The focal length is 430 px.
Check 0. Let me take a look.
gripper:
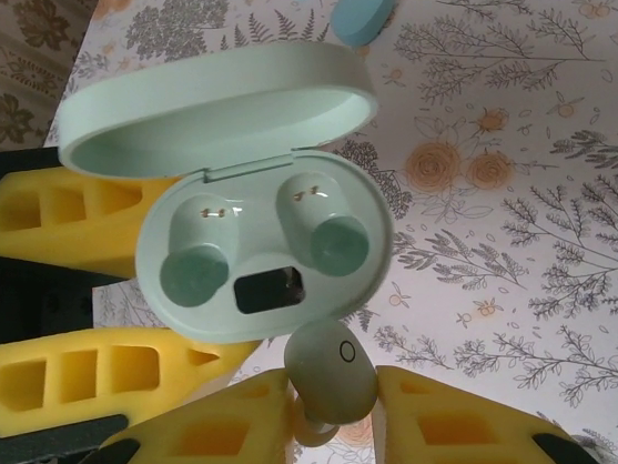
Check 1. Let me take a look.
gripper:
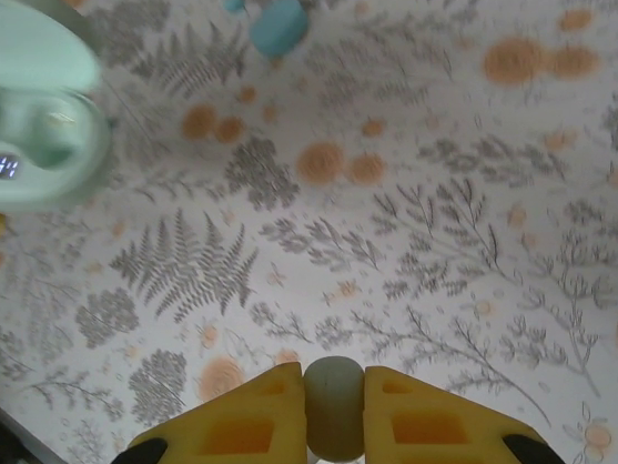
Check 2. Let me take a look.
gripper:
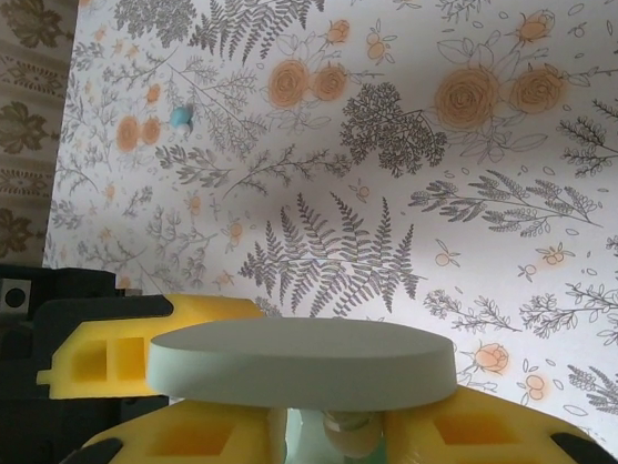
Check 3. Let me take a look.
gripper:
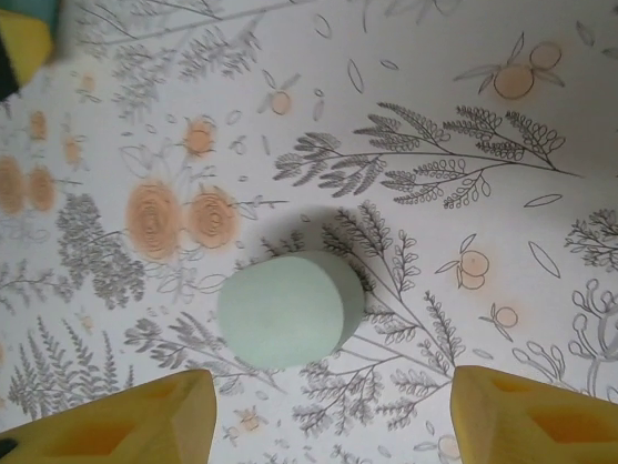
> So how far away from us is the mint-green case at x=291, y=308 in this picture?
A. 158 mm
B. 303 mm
A. 158 mm
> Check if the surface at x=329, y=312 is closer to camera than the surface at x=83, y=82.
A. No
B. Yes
B. Yes
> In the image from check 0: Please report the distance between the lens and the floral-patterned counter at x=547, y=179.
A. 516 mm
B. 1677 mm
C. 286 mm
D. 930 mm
C. 286 mm
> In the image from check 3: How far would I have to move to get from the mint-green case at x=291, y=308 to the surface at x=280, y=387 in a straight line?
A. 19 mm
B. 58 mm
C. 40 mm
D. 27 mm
B. 58 mm
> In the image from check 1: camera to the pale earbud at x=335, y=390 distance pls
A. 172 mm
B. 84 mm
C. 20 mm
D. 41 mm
B. 84 mm
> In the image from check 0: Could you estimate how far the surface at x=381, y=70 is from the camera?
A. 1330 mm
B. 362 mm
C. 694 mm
B. 362 mm
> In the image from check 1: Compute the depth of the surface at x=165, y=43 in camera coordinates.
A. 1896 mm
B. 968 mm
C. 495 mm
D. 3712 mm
C. 495 mm
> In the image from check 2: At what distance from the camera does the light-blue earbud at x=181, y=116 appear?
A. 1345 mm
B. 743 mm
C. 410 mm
C. 410 mm
